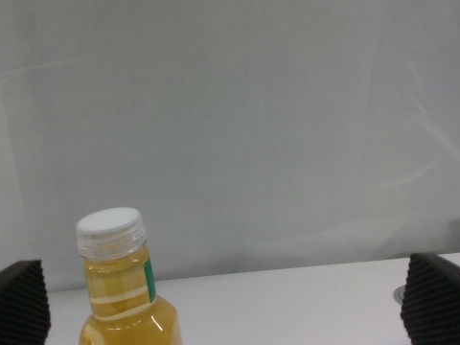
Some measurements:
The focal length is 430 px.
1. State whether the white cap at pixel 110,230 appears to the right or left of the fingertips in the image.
left
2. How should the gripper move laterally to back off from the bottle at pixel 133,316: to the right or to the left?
right
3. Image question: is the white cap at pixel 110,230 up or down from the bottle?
up
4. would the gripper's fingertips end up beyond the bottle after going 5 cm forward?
no
